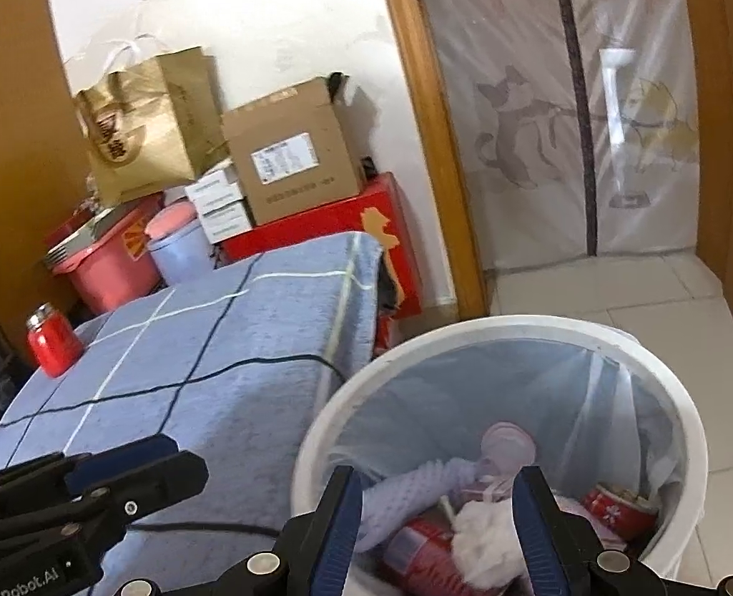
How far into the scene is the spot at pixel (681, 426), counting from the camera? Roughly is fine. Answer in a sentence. The spot at pixel (681, 426) appears at a camera distance of 187 mm.
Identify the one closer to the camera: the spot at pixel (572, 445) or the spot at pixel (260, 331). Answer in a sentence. Depth-wise, of the spot at pixel (572, 445) and the spot at pixel (260, 331), the nearer is the spot at pixel (572, 445).
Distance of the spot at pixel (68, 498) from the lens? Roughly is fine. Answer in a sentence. Relative to the camera, the spot at pixel (68, 498) sits at a depth of 150 mm.
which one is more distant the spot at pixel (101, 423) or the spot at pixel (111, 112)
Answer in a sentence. From the camera's viewpoint, the farther of the spot at pixel (101, 423) and the spot at pixel (111, 112) is the spot at pixel (111, 112).
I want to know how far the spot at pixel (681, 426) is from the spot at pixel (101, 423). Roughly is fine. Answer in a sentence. The direct distance between the spot at pixel (681, 426) and the spot at pixel (101, 423) works out to 504 mm.
